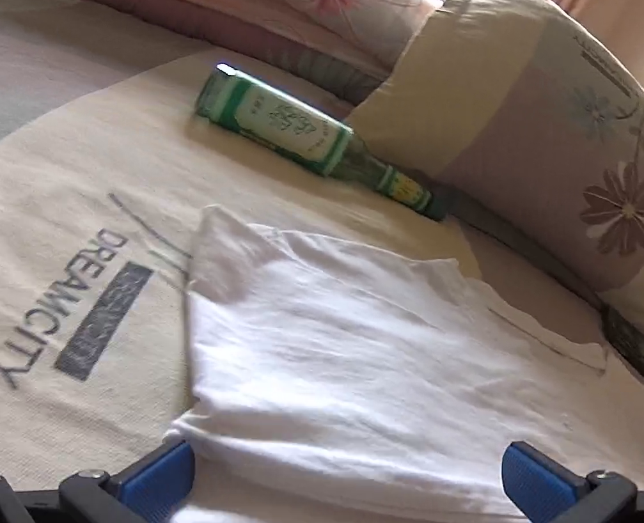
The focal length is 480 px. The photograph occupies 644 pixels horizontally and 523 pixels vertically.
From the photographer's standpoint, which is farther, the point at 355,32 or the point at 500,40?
the point at 355,32

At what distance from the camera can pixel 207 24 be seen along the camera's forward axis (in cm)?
62.6

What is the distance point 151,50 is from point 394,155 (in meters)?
0.309

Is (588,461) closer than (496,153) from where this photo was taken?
Yes

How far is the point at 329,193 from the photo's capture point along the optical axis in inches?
14.81

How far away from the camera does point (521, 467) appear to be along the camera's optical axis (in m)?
0.116

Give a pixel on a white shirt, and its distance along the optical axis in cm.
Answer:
[354,362], 21.7 cm

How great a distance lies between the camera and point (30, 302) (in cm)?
16.4

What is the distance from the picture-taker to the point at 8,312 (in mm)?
154

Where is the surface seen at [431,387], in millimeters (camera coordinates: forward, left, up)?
(227, -55, -62)

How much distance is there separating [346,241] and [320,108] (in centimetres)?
31.8

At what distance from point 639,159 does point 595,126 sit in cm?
6.8

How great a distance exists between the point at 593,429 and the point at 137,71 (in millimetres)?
493

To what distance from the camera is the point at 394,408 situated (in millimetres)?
202

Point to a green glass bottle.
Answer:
(290, 125)

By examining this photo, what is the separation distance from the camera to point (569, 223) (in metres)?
0.445

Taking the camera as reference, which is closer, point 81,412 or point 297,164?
point 81,412

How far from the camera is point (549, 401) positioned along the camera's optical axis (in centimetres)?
27.0

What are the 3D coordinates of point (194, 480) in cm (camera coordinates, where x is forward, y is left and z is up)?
(13.4, 4.1, -6.7)
